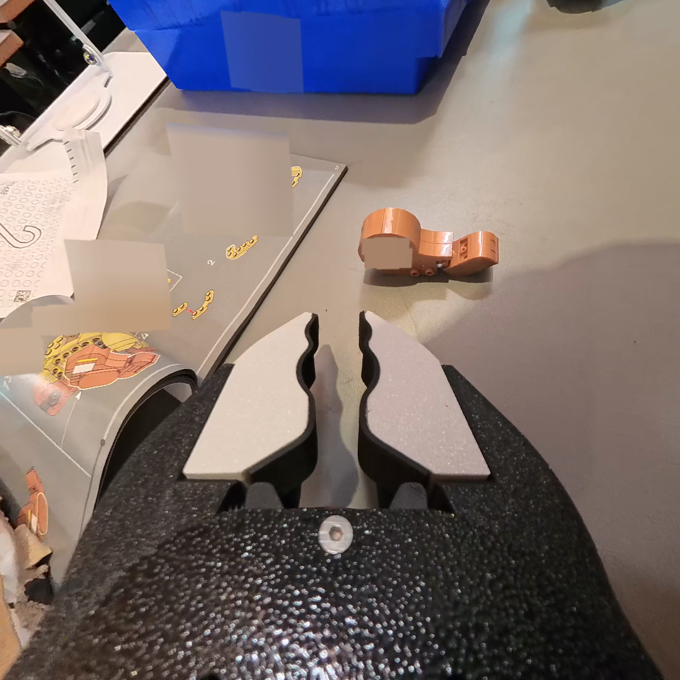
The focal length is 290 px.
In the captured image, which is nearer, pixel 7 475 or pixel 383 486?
pixel 383 486

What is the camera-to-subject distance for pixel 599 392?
0.128 m

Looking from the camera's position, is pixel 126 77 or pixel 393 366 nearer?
pixel 393 366

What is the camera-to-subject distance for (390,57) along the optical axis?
203 mm

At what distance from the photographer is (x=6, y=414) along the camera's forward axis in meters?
0.171

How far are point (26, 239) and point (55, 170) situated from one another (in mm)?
90

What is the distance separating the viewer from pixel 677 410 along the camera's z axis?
0.391 feet

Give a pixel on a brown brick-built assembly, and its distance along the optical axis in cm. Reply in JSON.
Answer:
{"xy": [428, 248], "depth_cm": 14.9}

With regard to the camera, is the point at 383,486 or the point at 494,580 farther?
the point at 383,486

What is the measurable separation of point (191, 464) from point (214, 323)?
0.136m

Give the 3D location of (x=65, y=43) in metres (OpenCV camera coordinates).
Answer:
(-1.204, -1.303, 1.252)

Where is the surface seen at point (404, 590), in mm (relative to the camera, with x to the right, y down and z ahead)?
(10, 38, 43)

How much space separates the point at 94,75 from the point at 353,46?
0.368 metres

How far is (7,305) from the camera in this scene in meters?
0.233

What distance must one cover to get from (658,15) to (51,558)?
500 millimetres

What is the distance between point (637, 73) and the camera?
0.595 ft

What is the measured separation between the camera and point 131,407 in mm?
136

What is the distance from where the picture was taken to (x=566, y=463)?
122mm

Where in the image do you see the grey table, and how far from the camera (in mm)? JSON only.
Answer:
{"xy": [551, 154], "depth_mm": 176}
